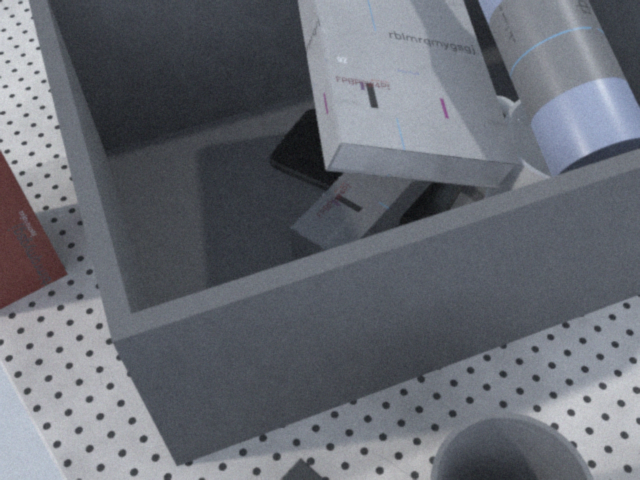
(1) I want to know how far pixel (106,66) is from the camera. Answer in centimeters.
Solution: about 57.1 cm
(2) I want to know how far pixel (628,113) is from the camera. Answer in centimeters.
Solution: about 41.9 cm
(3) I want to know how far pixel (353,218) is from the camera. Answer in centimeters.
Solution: about 54.0 cm
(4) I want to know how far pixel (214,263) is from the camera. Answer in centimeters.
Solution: about 56.6 cm
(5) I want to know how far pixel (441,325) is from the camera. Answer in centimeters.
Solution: about 45.9 cm
